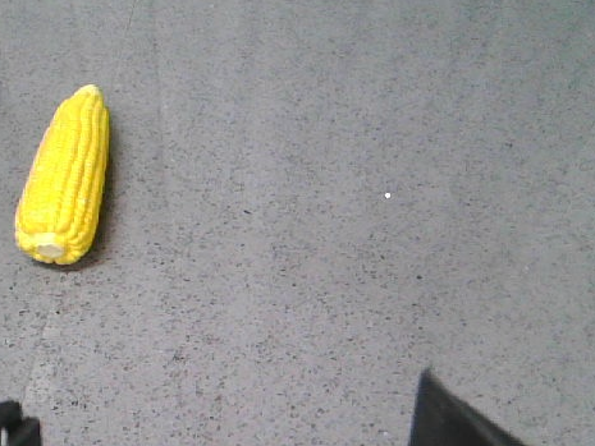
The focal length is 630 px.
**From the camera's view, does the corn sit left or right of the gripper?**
left

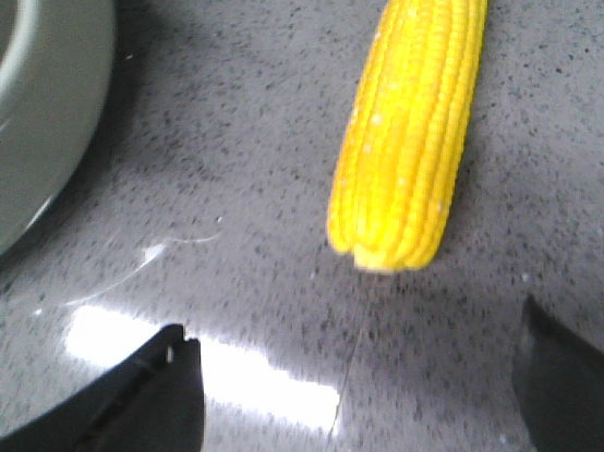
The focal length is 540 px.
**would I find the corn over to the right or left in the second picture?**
right

